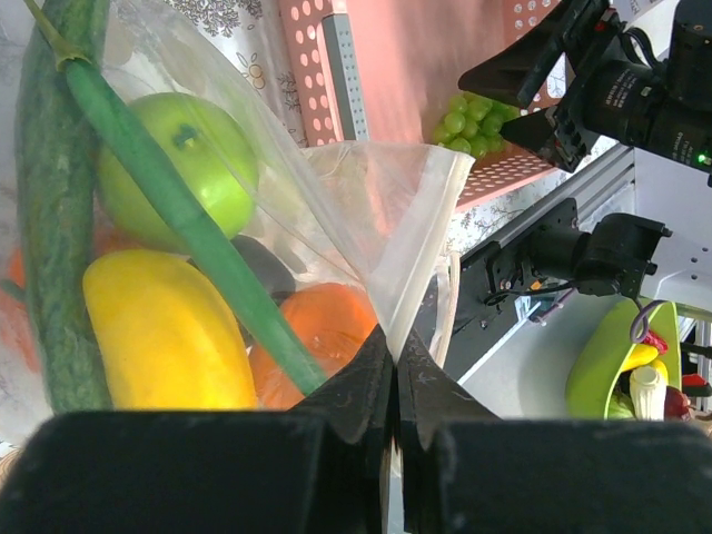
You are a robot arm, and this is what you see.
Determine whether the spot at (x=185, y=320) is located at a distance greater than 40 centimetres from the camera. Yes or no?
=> No
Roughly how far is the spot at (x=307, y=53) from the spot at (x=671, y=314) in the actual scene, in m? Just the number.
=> 0.753
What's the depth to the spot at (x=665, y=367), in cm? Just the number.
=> 79.4
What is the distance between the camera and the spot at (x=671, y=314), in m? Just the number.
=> 0.764
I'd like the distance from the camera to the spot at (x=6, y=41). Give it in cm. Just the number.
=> 26.4
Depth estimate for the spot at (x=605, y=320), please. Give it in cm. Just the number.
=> 74.5
